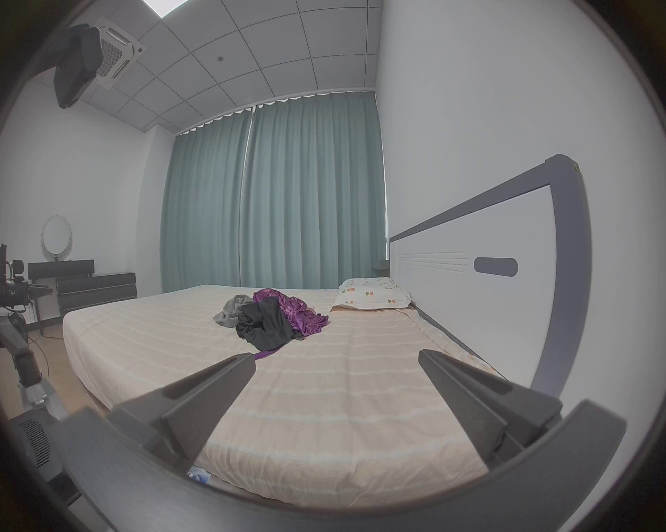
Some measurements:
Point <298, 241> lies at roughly 1972 mm from the camera.
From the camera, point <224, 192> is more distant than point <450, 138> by 1561 mm.
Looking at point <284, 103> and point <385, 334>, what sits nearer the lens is point <385, 334>.
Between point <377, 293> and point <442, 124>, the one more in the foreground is point <442, 124>.
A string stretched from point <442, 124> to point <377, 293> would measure 850 mm.
